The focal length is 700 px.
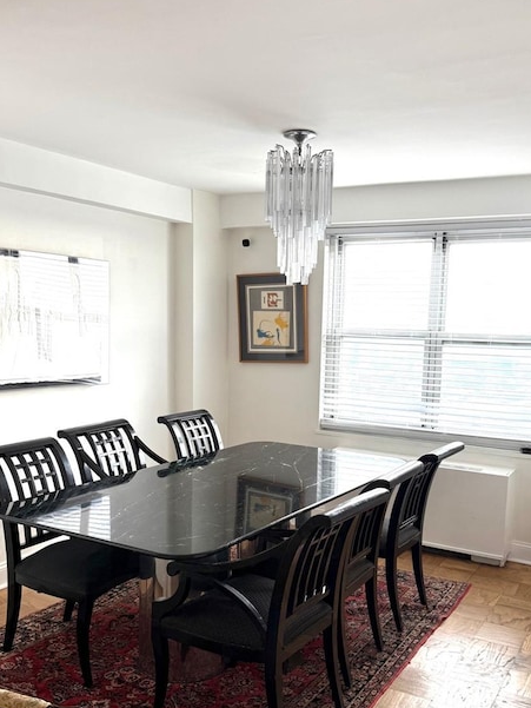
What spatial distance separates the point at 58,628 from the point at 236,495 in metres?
1.14

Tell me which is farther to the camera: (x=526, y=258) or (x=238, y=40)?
(x=526, y=258)

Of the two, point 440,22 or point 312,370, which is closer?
point 440,22

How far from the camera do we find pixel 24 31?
7.40 feet

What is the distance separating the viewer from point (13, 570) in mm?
2963

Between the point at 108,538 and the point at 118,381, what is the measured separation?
232 cm

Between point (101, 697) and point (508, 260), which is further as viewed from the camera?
point (508, 260)

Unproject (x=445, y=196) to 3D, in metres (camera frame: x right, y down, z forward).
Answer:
(1.13, -0.98, 4.45)

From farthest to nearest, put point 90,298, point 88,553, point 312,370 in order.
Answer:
point 312,370
point 90,298
point 88,553

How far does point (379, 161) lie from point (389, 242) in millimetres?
1020

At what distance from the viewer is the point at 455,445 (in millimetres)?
3607

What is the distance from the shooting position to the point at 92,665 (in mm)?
2931

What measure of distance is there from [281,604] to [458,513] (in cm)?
244

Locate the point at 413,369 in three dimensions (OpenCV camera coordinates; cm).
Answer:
(102, 11, 480)

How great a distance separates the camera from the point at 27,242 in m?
4.00

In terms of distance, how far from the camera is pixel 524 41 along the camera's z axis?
7.18 ft

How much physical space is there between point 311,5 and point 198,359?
11.1 ft

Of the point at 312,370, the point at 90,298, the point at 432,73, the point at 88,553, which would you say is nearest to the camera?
the point at 432,73

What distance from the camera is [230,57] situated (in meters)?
2.41

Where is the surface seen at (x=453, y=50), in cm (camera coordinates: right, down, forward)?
(60, -95, 228)

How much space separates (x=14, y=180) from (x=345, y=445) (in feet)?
9.00

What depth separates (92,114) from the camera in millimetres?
3168

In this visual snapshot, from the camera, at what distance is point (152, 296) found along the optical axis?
16.2 ft
